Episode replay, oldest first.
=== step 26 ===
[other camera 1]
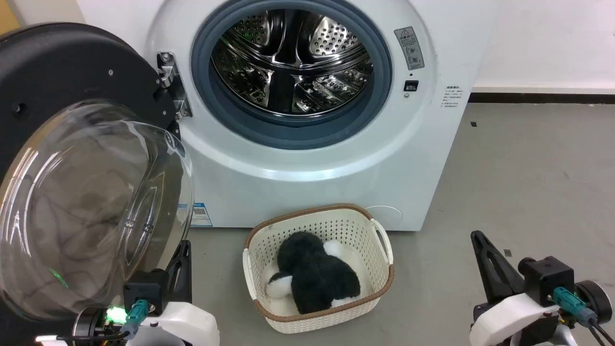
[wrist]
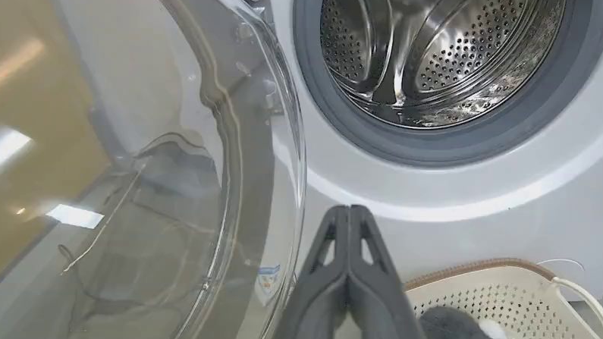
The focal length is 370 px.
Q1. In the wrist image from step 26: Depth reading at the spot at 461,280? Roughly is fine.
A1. ~53 centimetres

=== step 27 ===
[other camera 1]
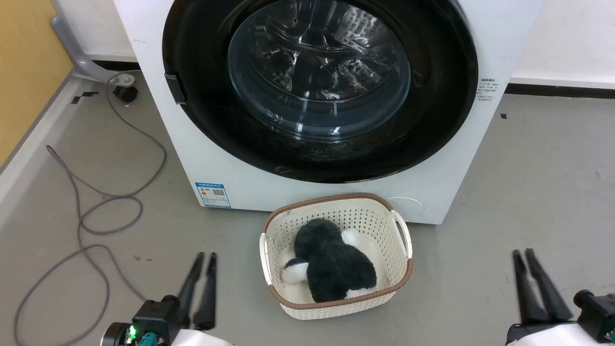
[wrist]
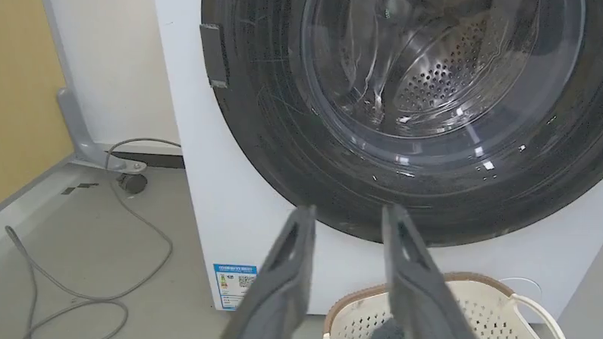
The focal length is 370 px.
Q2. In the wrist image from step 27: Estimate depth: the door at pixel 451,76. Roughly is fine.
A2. ~46 centimetres

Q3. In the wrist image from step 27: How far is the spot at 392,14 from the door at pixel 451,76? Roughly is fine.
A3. ~11 centimetres

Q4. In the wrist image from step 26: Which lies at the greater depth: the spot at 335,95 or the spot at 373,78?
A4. The spot at 373,78

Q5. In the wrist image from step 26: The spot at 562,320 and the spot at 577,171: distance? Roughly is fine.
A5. ~22 centimetres

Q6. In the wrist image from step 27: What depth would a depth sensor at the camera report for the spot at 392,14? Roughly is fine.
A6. ~44 centimetres

